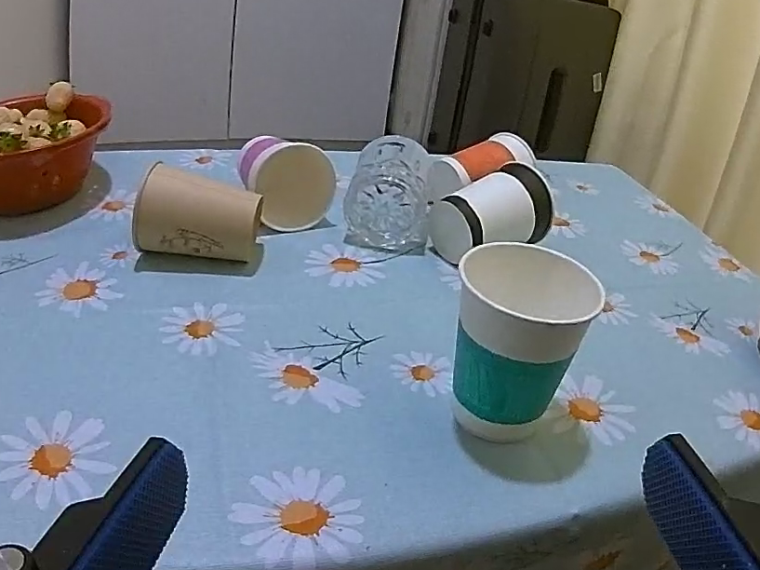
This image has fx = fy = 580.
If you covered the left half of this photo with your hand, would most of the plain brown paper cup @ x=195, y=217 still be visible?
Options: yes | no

no

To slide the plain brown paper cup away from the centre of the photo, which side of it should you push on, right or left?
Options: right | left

right

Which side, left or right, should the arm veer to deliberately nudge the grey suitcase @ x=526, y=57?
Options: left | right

right

